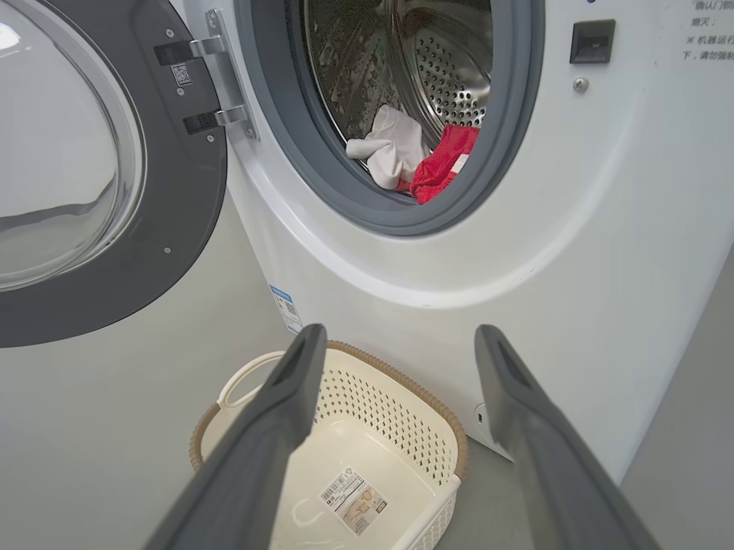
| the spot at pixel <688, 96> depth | 7.1 inches |
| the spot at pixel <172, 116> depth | 17.8 inches |
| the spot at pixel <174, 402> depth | 27.4 inches |
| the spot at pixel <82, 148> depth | 16.4 inches |
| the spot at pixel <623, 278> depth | 9.7 inches |
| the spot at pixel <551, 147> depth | 10.3 inches |
